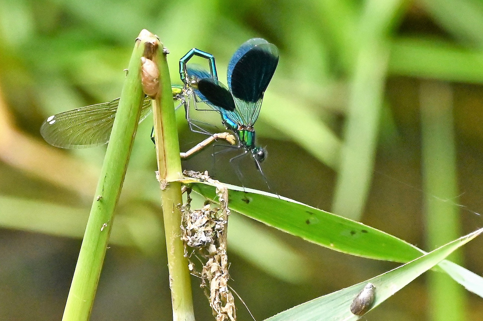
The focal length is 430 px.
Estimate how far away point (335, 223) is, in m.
0.127
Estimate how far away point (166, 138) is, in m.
0.114
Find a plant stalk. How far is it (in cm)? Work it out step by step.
Location: (107, 191)
Endpoints: (76, 319), (146, 32)
Apparent size = sqrt((146 - 76)^2 + (319 - 32)^2) = 295 px
True size: about 7.5 cm
Distance = focal length * true size / apparent size = 430 * 7.5 / 295 = 10.9 cm
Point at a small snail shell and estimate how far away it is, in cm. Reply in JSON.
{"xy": [149, 77], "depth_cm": 10.7}
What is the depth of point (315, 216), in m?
0.126
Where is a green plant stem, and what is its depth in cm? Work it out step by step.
Location: (172, 192)
Endpoints: (160, 44), (181, 320)
Apparent size = sqrt((181 - 160)^2 + (320 - 44)^2) = 277 px
True size: about 7.5 cm
Distance = focal length * true size / apparent size = 430 * 7.5 / 277 = 11.6 cm
